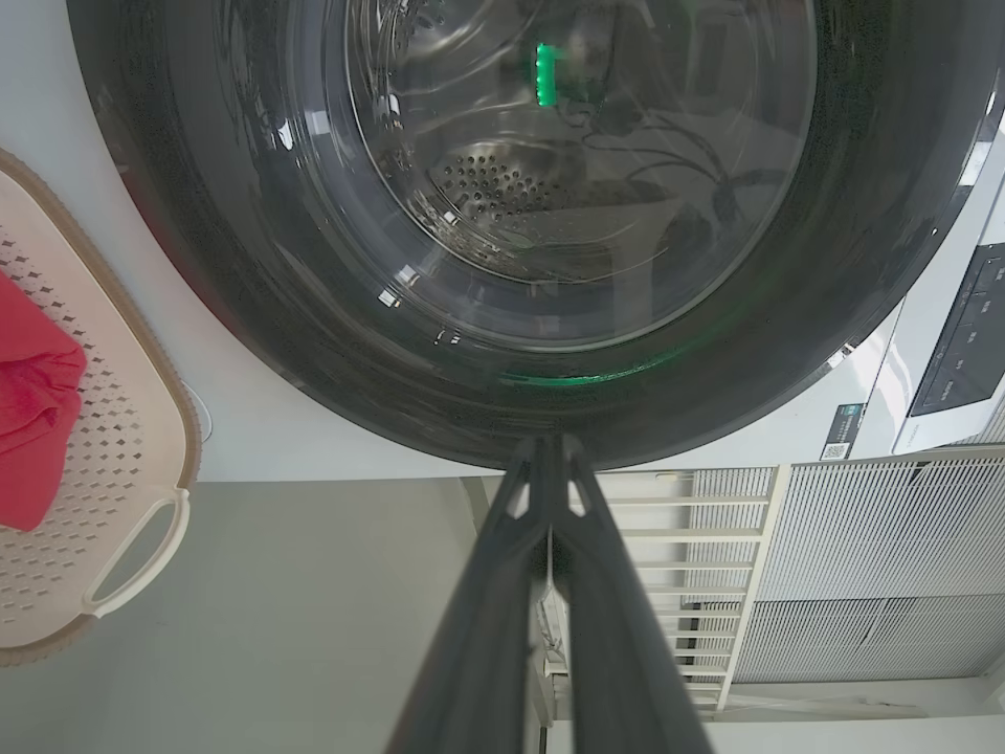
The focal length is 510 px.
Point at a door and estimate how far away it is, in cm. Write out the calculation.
Pixel: (224, 263)
Edges: (155, 234), (945, 234)
Size in pixels = 945 - 155 = 790 px
True size: about 48.4 cm
Distance = focal length * true size / size in pixels = 510 * 48.4 / 790 = 31.2 cm
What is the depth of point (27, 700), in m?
0.416
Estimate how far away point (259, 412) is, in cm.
47.5
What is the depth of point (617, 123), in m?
0.338
